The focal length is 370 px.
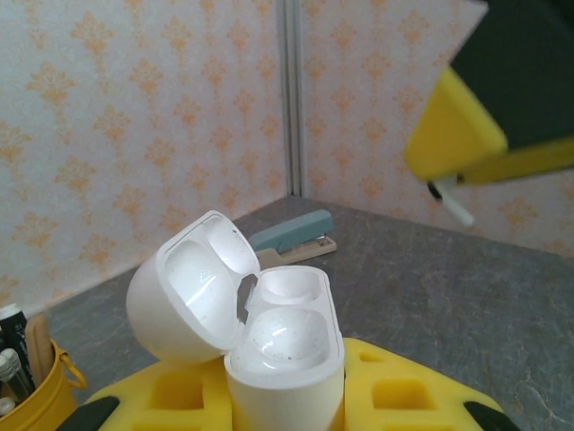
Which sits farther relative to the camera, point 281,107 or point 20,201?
point 281,107

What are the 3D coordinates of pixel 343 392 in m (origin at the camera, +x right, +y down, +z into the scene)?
(0.010, 0.031, 0.064)

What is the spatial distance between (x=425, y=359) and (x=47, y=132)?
55.4 centimetres

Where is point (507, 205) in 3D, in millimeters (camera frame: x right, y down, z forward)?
(390, -17, 658)

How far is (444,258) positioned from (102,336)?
0.498 metres

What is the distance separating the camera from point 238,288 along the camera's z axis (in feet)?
0.275

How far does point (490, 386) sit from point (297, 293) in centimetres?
35.7

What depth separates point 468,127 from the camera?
0.124 metres

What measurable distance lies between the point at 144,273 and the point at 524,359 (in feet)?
1.458

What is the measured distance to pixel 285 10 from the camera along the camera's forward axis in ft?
2.569

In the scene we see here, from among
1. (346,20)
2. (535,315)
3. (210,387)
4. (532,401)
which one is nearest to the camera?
(210,387)

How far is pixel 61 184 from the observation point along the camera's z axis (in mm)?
531

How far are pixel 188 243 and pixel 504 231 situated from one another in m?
0.726

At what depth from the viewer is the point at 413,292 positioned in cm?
50.4

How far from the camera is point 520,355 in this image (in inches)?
15.35

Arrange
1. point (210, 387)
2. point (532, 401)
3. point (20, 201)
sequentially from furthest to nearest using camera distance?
point (20, 201), point (532, 401), point (210, 387)

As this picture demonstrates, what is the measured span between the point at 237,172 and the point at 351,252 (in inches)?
12.48

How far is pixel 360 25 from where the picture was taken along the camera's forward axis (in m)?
0.722

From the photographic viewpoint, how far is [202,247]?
0.269 feet

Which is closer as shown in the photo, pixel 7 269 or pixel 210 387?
pixel 210 387

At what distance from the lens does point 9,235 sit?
1.618 feet

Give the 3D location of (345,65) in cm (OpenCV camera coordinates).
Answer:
(12.0, -30.8, 76.8)

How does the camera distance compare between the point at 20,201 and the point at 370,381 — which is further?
the point at 20,201
